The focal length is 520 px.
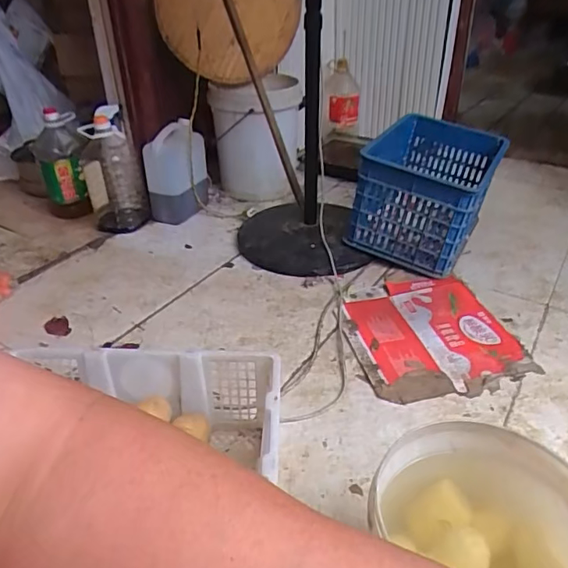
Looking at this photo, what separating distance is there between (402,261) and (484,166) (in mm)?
447

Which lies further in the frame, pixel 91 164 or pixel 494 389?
pixel 91 164

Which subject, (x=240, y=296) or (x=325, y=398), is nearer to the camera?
(x=325, y=398)

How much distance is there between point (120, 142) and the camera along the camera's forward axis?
4.845ft

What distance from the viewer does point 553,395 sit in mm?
984

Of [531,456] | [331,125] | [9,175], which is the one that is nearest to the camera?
[531,456]

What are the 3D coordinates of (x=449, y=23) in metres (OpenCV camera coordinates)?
(0.687, -1.079, 2.146)

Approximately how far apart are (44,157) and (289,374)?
1003mm

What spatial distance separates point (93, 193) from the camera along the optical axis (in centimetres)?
146.1

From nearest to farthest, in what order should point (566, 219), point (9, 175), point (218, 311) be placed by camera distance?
point (218, 311) < point (566, 219) < point (9, 175)

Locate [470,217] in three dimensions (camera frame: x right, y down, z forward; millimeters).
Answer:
(442, -159, 1231)

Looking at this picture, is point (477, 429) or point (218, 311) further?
point (218, 311)

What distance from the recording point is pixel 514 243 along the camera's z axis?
1443 mm

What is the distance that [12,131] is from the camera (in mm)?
1955

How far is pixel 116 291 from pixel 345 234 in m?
0.614

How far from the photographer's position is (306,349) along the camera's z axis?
111.3 cm

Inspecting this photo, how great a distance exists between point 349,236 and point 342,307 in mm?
246

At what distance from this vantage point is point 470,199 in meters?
1.180

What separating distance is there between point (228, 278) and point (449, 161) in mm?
763

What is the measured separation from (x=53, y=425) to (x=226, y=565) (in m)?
0.093

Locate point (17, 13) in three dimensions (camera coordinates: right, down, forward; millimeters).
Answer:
(-1038, -1053, 2016)

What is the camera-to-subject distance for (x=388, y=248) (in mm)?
1356

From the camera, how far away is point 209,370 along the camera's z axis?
873 mm
